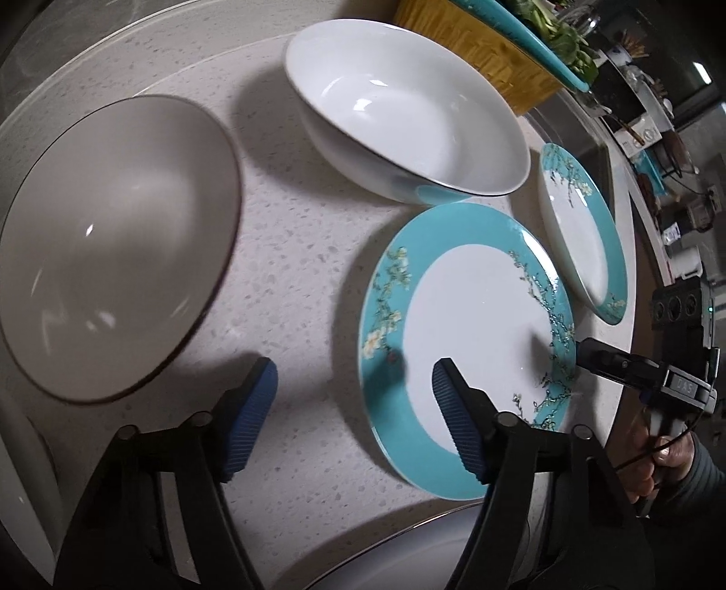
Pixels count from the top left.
the small teal-rimmed floral plate at pixel <472, 341> depth (centimeters): 16.4
measured distance the small teal-rimmed floral plate at pixel <472, 341> to the grey-lit white bowl at pixel <113, 272> (centimeters): 21.6
pixel <484, 345>–pixel <441, 87> distance (centimeters): 21.1
